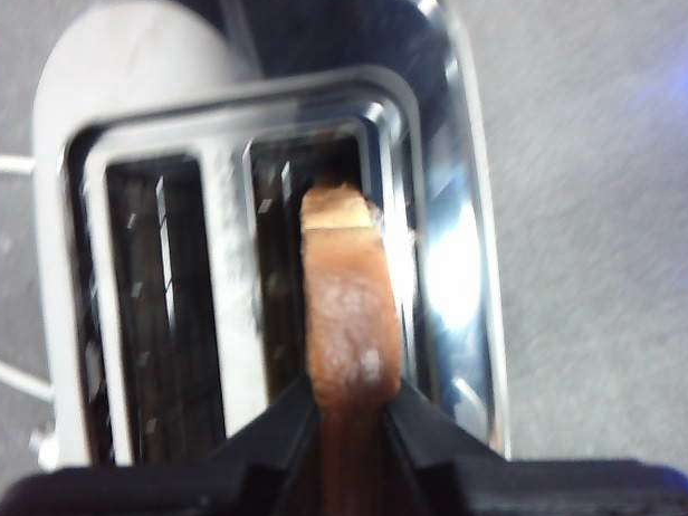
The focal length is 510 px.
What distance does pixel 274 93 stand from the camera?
0.507 ft

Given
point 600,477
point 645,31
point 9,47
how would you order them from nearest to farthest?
point 600,477 < point 645,31 < point 9,47

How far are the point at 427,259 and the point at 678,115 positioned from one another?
0.754 ft

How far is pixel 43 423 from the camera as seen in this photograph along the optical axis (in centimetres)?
42.0

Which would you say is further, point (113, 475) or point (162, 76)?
point (162, 76)

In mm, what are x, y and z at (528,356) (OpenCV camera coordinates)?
(115, 61, 314)

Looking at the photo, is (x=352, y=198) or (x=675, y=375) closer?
(x=352, y=198)

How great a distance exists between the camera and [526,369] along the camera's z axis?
31.5 centimetres

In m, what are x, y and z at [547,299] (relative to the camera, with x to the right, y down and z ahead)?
(0.124, 0.026, 0.308)

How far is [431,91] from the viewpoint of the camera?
14.1 cm

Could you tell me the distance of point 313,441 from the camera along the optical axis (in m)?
0.087

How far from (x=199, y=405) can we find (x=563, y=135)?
248 millimetres

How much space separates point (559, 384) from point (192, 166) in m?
0.252

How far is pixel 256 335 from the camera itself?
164 millimetres

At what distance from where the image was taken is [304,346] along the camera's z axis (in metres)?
0.173

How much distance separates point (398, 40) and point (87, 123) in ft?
0.350

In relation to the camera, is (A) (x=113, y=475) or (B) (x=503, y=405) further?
(B) (x=503, y=405)

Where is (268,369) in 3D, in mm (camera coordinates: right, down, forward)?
(-24, 36, 165)

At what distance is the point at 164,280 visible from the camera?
0.202 metres

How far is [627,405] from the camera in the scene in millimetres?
301

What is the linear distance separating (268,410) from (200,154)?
0.322 feet

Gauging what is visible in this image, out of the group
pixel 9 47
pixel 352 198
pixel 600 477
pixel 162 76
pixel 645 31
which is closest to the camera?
pixel 600 477

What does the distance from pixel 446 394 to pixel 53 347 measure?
0.137 metres
